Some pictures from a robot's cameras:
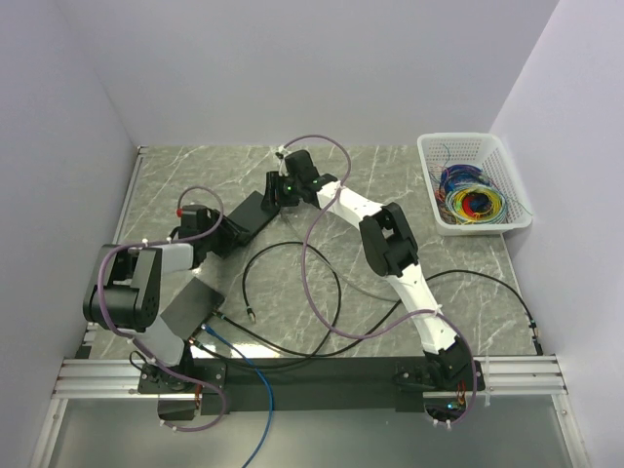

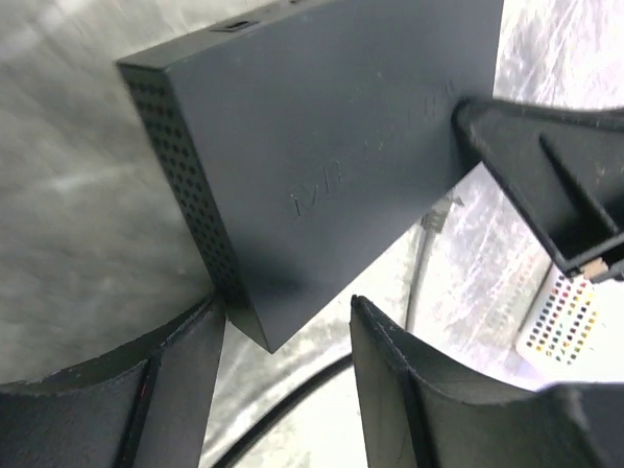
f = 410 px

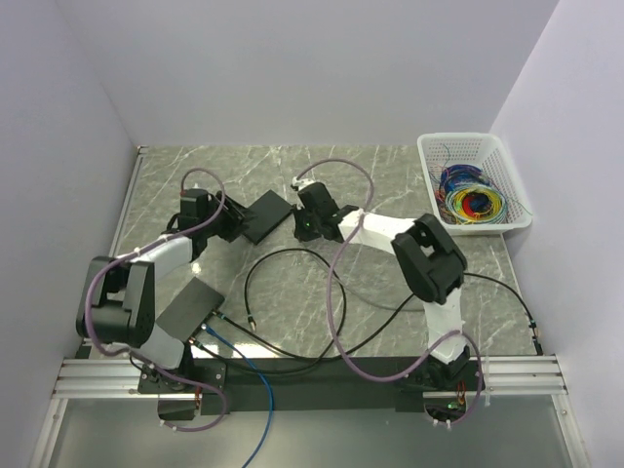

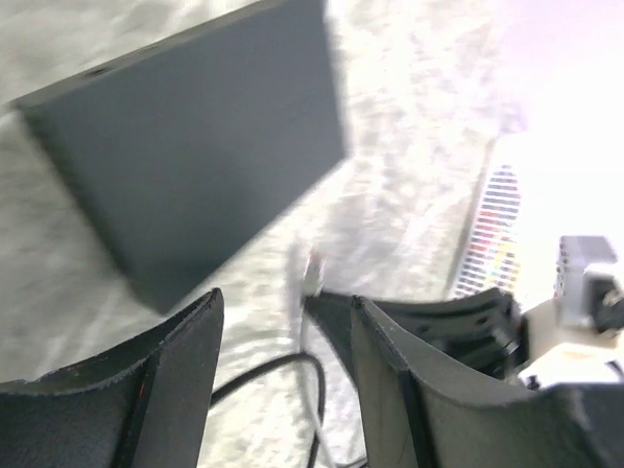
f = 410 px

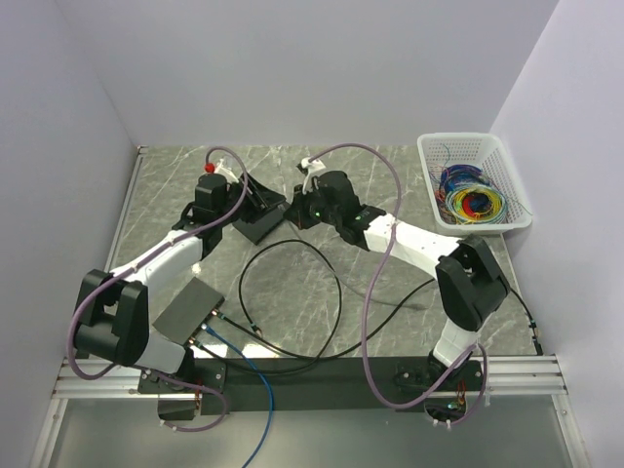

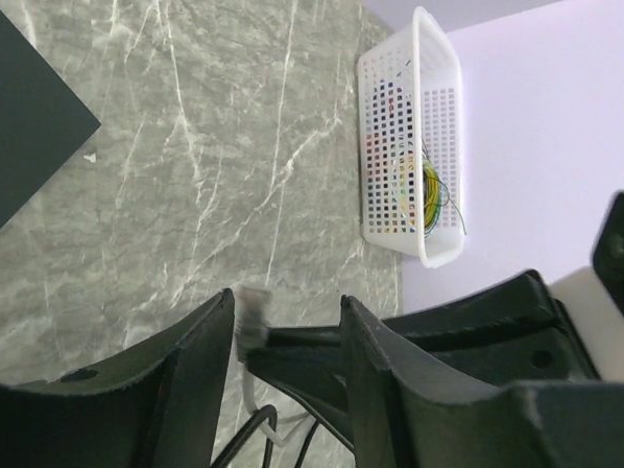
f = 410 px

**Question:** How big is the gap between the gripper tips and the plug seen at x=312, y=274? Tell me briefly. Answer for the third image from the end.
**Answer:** Close to 12.1cm.

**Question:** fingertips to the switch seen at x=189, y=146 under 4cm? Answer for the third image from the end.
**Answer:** no

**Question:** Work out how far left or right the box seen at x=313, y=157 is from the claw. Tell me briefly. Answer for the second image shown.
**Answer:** Close to 0.9cm to the right.

